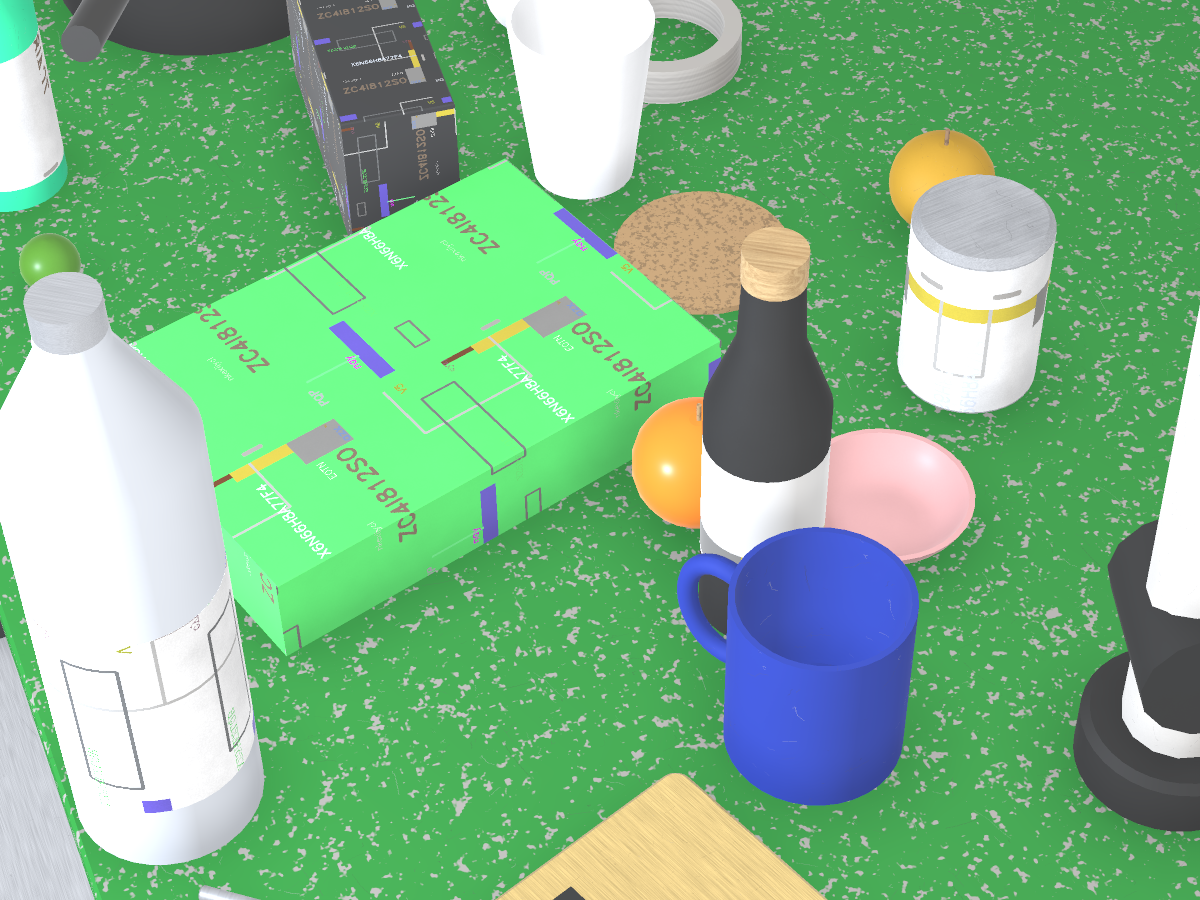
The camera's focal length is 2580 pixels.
the ball near (48,257) further than 0.7 m from cam
Return JSON.

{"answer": true}

Length of the straight line joining the bottle near (126,586) and the cup near (581,97), in metres? Return JSON.

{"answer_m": 0.50}

Which is nearer to us in this shot, the bottle near (126,586) or the cup near (581,97)? Return JSON.

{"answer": "bottle"}

the depth at the coaster near (693,246), in metres? Return JSON.

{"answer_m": 1.47}

